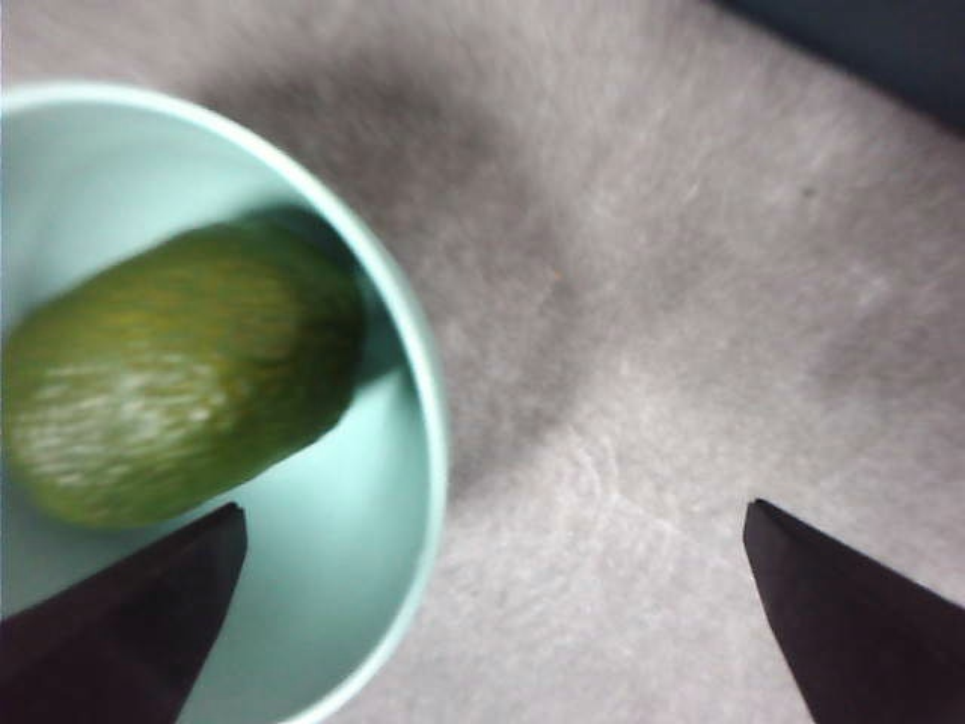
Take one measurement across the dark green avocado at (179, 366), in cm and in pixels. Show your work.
Real span ≈ 4.8 cm
Edges: (126, 260), (239, 485)
Apparent span = √((239 − 126)² + (485 − 260)²) = 252 px
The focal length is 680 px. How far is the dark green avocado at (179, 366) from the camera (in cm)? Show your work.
Depth = focal length × real span / apparent span = 680 × 4.8 / 252 = 13.0 cm
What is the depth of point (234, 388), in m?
0.124
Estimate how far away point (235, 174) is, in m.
0.138
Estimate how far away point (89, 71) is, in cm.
16.7
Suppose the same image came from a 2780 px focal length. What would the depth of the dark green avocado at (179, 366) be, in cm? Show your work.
Depth = focal length × real span / apparent span = 2780 × 4.8 / 252 = 53.0 cm
